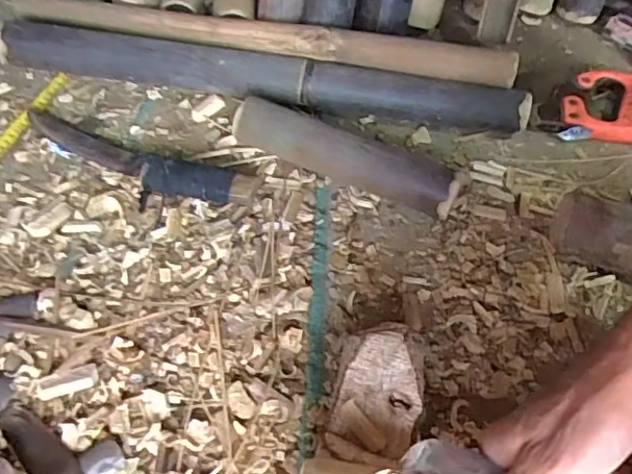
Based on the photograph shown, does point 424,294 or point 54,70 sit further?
point 54,70

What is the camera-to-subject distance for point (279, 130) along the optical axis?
64.3 cm

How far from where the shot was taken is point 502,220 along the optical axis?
25.70 inches

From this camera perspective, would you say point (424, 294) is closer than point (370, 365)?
No

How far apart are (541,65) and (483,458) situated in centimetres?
64.6

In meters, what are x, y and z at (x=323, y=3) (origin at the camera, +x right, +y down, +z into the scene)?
(0.010, -0.295, 0.734)

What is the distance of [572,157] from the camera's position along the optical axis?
0.710m

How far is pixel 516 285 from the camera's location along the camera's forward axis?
60.3cm

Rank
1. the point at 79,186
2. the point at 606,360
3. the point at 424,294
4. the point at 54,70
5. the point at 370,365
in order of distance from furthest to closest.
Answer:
the point at 54,70 → the point at 79,186 → the point at 424,294 → the point at 370,365 → the point at 606,360

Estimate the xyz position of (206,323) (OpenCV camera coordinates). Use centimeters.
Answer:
(-10.4, 8.3, 56.8)

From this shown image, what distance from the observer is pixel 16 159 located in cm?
68.2

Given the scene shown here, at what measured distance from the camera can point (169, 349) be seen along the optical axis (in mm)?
552

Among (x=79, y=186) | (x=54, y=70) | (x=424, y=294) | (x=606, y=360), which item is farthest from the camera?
(x=54, y=70)

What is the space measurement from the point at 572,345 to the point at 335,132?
330 millimetres

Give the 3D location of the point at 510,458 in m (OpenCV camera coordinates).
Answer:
(0.108, 0.123, 0.318)

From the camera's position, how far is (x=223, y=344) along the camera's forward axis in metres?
0.557

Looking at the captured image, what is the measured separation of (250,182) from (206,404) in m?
0.237

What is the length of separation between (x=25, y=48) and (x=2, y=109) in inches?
3.12

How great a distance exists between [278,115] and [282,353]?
26.1 cm

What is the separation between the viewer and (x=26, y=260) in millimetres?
605

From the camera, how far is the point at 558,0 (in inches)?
34.01

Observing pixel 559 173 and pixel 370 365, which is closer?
pixel 370 365

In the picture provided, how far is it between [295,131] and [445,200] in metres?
0.179
